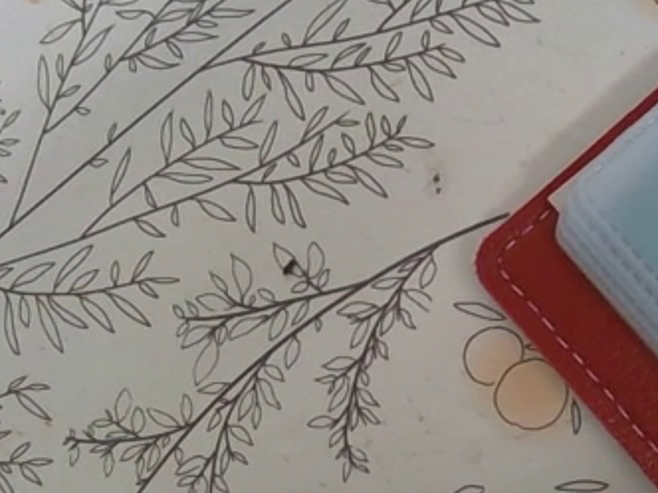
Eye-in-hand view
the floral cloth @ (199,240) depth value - 12.5 centimeters.
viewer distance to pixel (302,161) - 12.2 centimeters.
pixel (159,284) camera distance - 12.7 centimeters.
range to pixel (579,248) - 9.8 centimeters.
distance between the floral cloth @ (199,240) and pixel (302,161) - 2.0 centimeters.
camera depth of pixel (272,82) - 12.5 centimeters.
